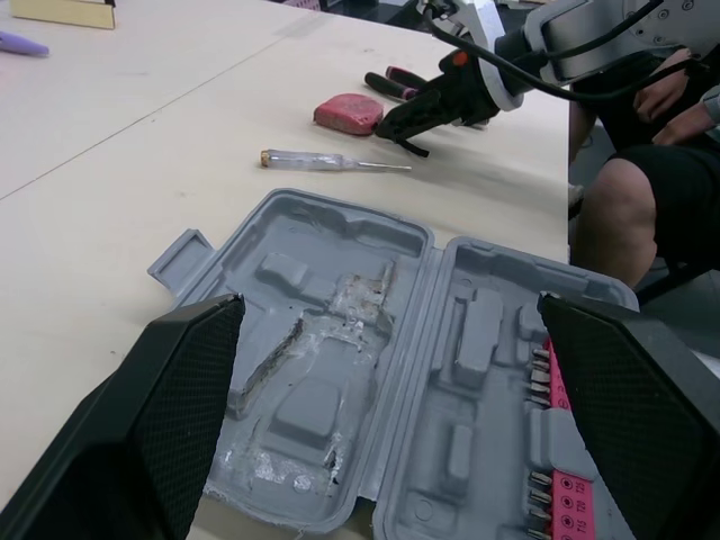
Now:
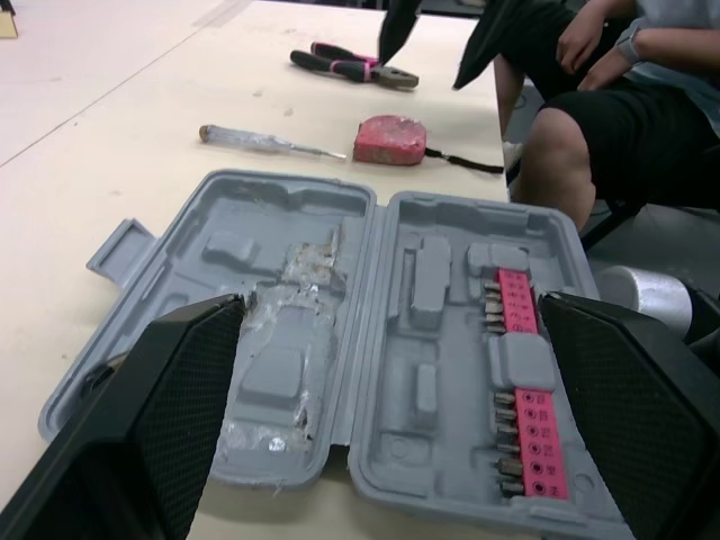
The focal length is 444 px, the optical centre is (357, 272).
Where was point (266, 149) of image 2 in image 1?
[331, 168]
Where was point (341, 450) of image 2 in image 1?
[367, 505]
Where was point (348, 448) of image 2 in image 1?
[374, 504]
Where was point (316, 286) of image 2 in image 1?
[362, 322]
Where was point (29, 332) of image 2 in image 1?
[85, 323]
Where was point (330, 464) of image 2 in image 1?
[354, 517]
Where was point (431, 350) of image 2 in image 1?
[469, 410]
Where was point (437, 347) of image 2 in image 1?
[476, 407]
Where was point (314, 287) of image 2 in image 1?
[359, 323]
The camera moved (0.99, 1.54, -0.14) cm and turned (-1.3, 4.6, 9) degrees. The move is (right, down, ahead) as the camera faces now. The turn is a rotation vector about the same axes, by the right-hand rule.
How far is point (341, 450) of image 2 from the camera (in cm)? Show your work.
Match in image 1: (367, 505)
Lens distortion: small
With the camera's turn undone = (367, 505) rotated by (1.3, -4.6, -9) degrees = (367, 490)
Disparity in y = 490 - 450 = 40 px
Pixels from centre = 490 - 272 = 218 px
Depth = (focal length * move down - pixels from centre * move ahead) / disparity = (444 * 1.54 - 218 * (-0.14)) / 40 = (683.76 - (-30.52)) / 40 = 714.28 / 40 = 17.9 cm
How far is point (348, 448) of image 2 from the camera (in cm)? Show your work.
Match in image 1: (374, 504)
Lens distortion: small
With the camera's turn undone = (374, 504) rotated by (1.3, -4.6, -9) degrees = (373, 488)
Disparity in y = 488 - 448 = 40 px
Pixels from centre = 488 - 272 = 216 px
Depth = (focal length * move down - pixels from centre * move ahead) / disparity = (444 * 1.54 - 216 * (-0.14)) / 40 = (683.76 - (-30.24)) / 40 = 714 / 40 = 17.9 cm
